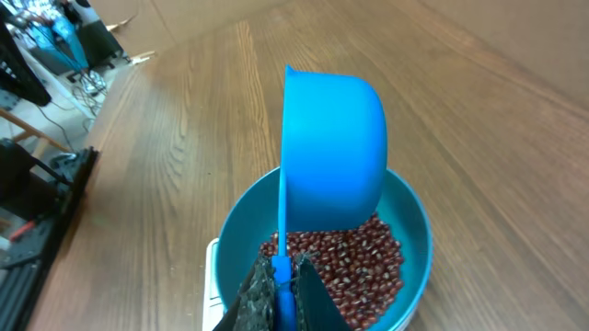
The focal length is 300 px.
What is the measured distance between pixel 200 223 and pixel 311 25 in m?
0.550

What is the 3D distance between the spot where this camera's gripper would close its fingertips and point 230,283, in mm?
168

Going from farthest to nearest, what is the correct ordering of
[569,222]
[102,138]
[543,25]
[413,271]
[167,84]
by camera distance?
[167,84] > [102,138] > [543,25] > [569,222] > [413,271]

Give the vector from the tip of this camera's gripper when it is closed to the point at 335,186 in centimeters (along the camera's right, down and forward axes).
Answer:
(1.6, -2.7, 1.6)

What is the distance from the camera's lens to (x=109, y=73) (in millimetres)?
3625

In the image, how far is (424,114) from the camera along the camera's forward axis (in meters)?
0.420

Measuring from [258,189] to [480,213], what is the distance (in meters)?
0.230

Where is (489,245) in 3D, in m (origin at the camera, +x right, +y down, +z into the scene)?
(0.189, 0.078, 0.284)

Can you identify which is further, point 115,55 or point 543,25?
point 115,55

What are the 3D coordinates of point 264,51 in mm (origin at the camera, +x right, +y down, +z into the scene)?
(-64, -264, 700)

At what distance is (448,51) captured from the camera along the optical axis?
500 millimetres

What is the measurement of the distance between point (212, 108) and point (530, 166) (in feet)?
1.691

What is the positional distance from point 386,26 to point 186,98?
453 millimetres

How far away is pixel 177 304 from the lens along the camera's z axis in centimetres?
34.0

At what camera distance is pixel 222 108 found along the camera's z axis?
0.588 m

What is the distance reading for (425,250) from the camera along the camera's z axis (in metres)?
0.204

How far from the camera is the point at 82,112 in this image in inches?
124.64

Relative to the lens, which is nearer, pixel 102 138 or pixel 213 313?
pixel 213 313

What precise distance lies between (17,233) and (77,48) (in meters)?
3.782

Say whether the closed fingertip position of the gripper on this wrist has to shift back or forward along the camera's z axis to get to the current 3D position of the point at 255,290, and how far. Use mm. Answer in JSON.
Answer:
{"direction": "back", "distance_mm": 26}

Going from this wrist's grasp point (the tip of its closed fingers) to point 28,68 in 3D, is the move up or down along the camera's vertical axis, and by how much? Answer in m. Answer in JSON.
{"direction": "up", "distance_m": 0.117}

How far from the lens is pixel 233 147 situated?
1.632ft

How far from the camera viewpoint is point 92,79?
344.2cm

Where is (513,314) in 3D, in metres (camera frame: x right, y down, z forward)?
(0.183, 0.124, 0.244)

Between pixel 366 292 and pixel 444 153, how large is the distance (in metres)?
0.218

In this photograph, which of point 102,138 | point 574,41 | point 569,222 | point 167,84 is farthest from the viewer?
point 167,84

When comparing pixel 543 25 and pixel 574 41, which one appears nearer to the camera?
pixel 574 41
